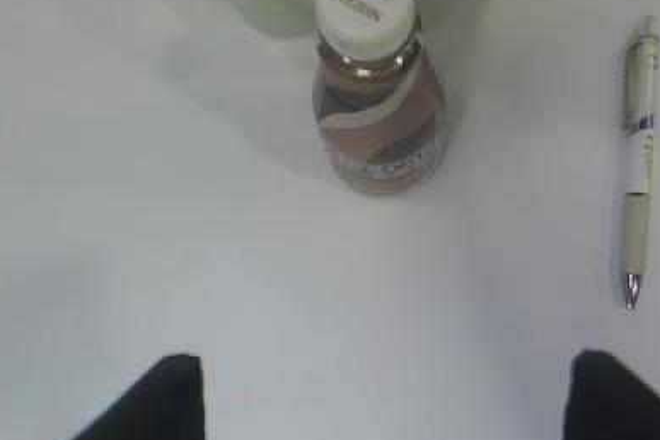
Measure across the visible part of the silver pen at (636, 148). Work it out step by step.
Actual span ≈ 14.8 cm
Endpoints: (627, 307), (644, 21)
Span in the image = sqrt((644 - 627)^2 + (307 - 21)^2) = 287 px
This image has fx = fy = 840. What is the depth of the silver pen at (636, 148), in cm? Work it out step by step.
Depth = focal length * actual span / span in the image = 840 * 14.8 / 287 = 43.3 cm
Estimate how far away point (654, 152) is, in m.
0.415
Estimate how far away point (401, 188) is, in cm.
39.7
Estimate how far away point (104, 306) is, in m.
0.412
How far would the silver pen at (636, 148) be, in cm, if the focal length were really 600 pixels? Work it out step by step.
Depth = focal length * actual span / span in the image = 600 * 14.8 / 287 = 30.9 cm
